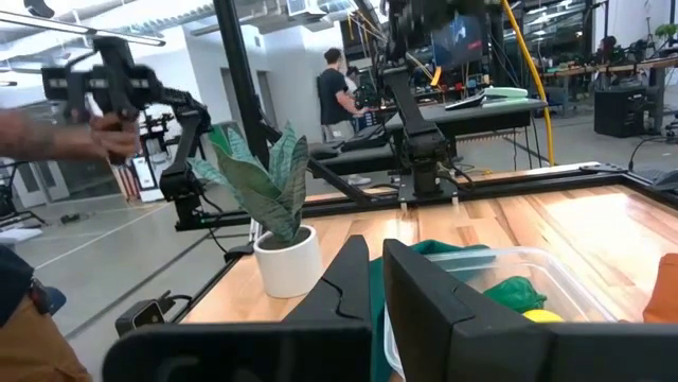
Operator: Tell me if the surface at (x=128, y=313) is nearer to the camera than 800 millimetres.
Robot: Yes
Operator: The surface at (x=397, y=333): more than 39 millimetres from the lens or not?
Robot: Yes
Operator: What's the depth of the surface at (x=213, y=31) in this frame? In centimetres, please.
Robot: 483.8 centimetres
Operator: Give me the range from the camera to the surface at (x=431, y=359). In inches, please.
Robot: 2.6 inches
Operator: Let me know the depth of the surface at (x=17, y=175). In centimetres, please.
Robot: 452.0 centimetres
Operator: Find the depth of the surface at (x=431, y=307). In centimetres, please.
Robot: 6.5 centimetres
